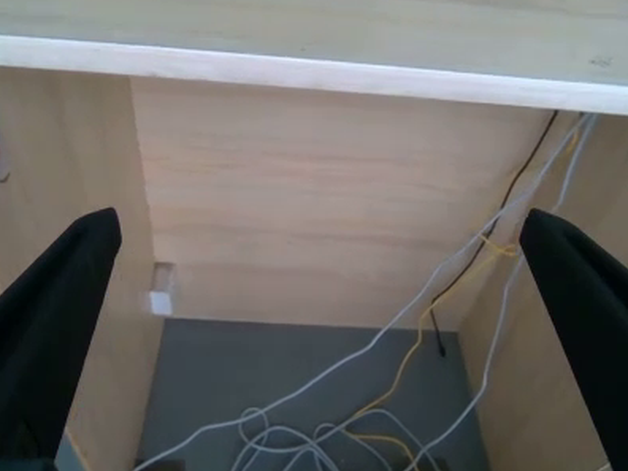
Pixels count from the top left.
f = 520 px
real distance the spot at column 156, row 336 to the spot at column 181, row 218: 0.320 meters.
depth of the spot at column 449, row 227: 1.121 meters.
distance from camera to the spot at column 11, row 88: 0.474 meters.
farther of the spot at column 156, row 336 and the spot at column 479, row 178: The spot at column 156, row 336.
